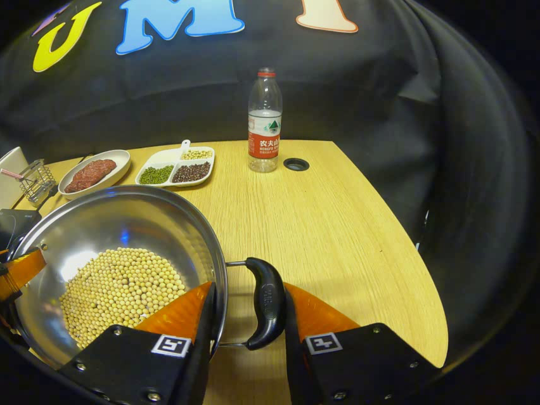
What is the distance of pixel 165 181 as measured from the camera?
34.1cm

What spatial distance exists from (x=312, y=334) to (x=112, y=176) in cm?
44.0

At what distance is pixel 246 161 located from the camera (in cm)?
43.0

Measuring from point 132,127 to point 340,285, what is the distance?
24.51 inches

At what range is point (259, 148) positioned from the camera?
1.181 feet

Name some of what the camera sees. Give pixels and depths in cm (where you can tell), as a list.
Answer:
- water bottle (265, 122)
- pot (124, 286): 16.9 cm

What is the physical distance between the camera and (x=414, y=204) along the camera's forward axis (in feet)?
1.780

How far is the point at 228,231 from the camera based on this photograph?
27.2 cm

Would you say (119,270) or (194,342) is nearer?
(194,342)

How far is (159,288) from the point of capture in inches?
6.99

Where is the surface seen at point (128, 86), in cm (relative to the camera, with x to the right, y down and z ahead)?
(-36.2, -35.7, 35.6)

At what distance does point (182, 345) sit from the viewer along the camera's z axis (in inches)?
2.26

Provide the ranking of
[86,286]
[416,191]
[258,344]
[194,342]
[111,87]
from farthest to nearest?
[416,191] > [111,87] > [86,286] > [258,344] > [194,342]

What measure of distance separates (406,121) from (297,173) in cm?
39.6

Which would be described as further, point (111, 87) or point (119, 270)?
point (111, 87)

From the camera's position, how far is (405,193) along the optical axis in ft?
1.792

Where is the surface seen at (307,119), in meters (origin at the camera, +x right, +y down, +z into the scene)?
(0.104, -0.247, 0.493)

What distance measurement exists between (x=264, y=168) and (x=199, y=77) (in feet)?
1.040
